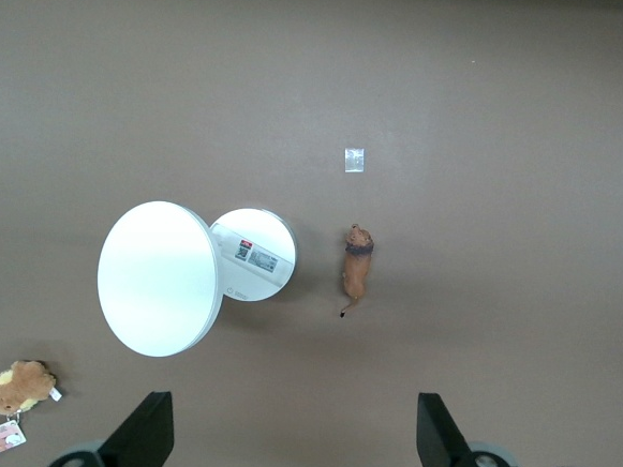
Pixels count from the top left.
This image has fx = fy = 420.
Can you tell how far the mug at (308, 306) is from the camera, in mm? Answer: No mug in view, so I can't say.
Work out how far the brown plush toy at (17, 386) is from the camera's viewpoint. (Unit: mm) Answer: I'd say 549 mm.
